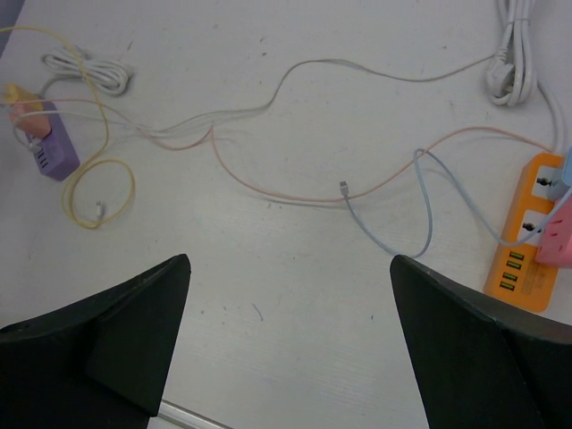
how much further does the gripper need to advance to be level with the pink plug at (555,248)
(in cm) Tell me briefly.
9.2 cm from the fingertips.
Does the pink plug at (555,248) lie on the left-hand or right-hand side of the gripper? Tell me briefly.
The pink plug at (555,248)? right.
